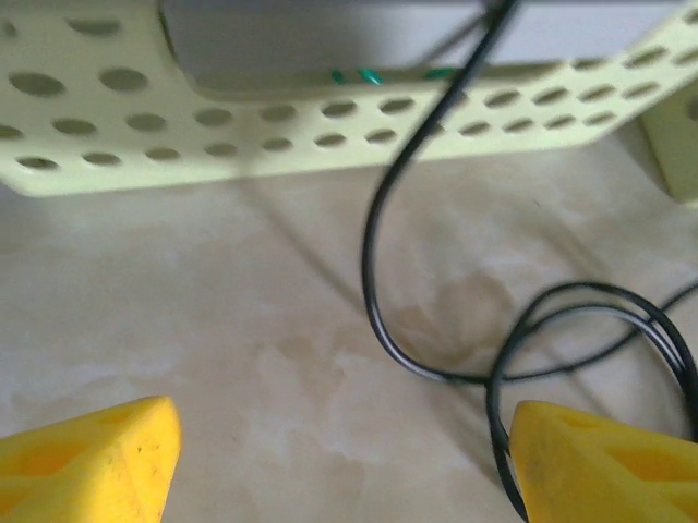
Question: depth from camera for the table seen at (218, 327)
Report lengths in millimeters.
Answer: It's roughly 123 mm from the lens.

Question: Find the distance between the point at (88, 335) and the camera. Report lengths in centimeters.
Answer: Depth: 11.8 cm.

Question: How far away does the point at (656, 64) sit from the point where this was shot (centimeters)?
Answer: The point at (656, 64) sits about 10.6 cm away.

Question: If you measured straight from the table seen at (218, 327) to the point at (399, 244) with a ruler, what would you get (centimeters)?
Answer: Looks like 6.1 cm.

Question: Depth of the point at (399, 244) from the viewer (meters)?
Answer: Maybe 0.138 m.

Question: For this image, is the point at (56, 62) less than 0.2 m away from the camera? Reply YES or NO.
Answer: YES

